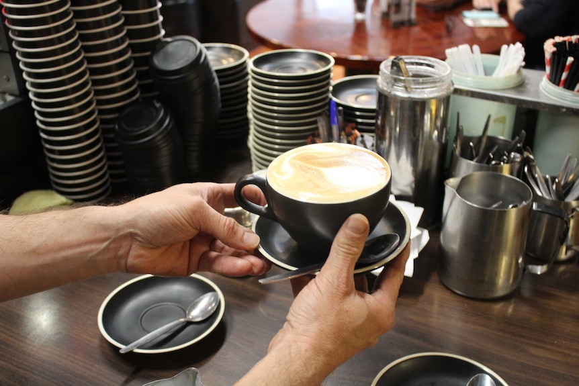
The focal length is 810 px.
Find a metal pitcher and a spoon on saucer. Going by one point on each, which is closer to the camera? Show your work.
Metal pitcher: at (487, 233), depth ≈ 82.4 cm
Spoon on saucer: at (365, 258), depth ≈ 72.5 cm
Depths: 72.5 < 82.4
Closer to the camera: spoon on saucer
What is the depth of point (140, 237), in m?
0.828
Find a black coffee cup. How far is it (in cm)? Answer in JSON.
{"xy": [321, 193], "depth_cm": 71.2}
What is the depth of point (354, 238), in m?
0.685
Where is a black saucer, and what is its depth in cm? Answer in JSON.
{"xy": [301, 257], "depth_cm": 75.4}
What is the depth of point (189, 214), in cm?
81.2
